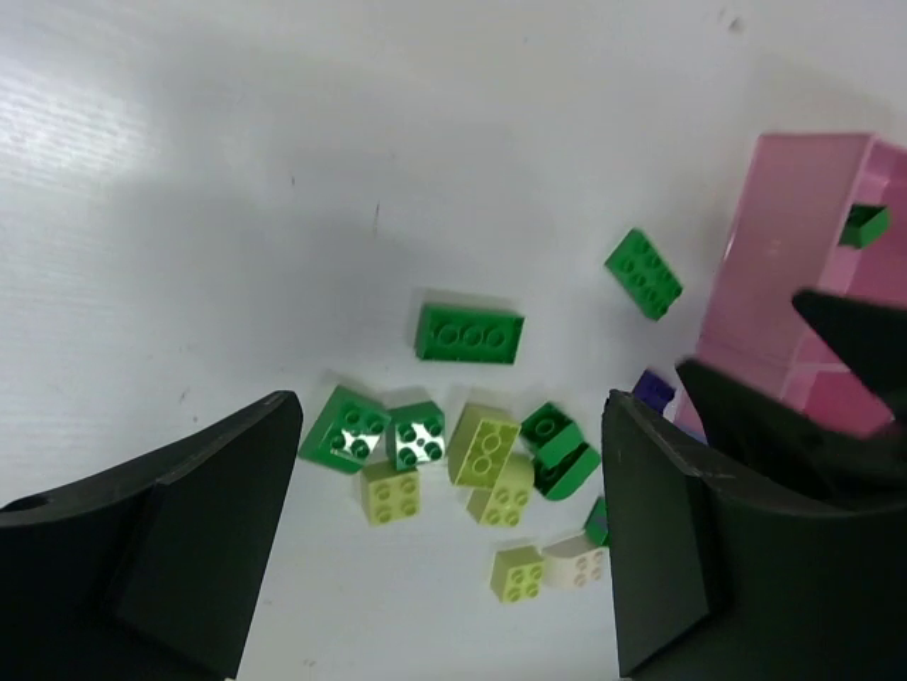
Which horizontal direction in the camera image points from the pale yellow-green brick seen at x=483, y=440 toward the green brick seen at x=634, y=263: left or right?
right
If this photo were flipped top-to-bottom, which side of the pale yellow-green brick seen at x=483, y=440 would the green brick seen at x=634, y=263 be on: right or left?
right
